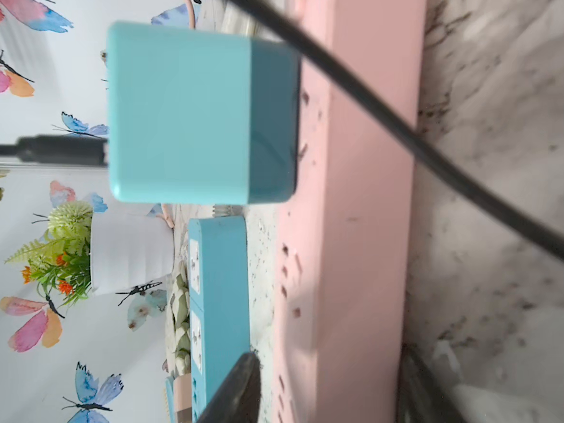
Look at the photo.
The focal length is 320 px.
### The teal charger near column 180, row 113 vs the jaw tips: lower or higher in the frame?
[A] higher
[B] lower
A

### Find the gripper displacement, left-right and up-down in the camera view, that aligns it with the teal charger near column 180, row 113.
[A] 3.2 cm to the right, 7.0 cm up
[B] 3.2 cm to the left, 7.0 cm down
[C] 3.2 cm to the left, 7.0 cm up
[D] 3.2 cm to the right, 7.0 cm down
C

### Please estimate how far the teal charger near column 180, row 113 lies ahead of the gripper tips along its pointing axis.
1.0 cm.

